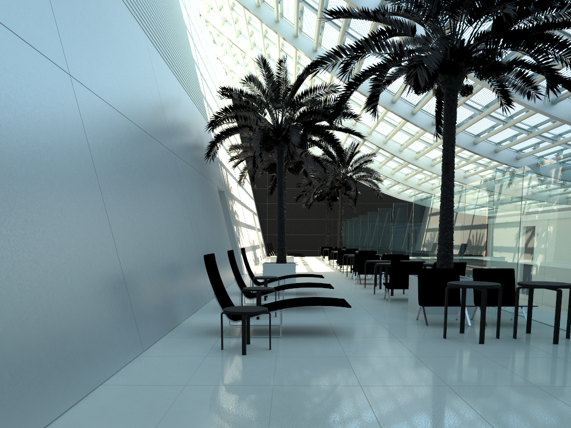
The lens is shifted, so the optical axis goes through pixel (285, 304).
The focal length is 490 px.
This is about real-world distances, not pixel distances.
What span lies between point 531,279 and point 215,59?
27242 mm

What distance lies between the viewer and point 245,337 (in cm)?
574

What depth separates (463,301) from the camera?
23.1 feet

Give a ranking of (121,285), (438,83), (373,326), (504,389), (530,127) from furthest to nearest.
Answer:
(530,127) > (438,83) > (373,326) > (121,285) > (504,389)

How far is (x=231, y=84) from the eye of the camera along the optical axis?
37416 mm

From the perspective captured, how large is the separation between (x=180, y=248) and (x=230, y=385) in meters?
5.10

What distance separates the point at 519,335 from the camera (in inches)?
273

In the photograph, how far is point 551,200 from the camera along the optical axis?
773cm

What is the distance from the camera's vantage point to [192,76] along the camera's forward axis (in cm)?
1649

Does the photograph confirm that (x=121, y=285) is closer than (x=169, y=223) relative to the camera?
Yes

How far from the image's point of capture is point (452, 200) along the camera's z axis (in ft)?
30.2

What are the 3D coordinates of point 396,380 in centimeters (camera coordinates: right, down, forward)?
(108, 74, 474)

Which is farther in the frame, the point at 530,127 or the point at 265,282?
the point at 530,127

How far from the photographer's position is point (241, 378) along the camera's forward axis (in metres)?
4.79

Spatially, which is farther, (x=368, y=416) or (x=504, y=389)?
(x=504, y=389)

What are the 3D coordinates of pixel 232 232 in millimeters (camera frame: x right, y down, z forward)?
(-2062, -2801, 18822)

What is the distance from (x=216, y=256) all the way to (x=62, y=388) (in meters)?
9.56

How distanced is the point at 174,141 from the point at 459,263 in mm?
6838

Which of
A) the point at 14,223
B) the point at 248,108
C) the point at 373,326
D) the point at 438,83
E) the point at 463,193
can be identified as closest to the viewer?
the point at 14,223

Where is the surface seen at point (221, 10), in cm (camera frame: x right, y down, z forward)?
(-318, -1454, 2401)

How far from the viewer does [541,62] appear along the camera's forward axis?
25.0ft

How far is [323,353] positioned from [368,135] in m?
22.8

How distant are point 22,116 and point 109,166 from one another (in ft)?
6.37
